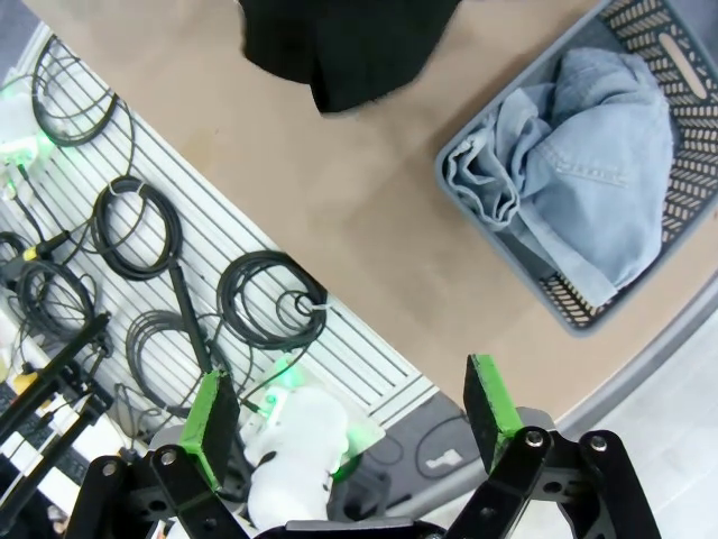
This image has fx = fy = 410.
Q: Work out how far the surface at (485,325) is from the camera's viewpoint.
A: 48.4 centimeters
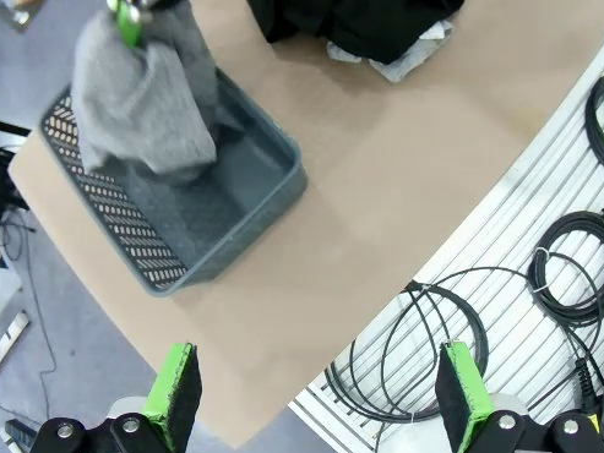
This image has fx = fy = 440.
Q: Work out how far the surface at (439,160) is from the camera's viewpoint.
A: 53.6 centimeters
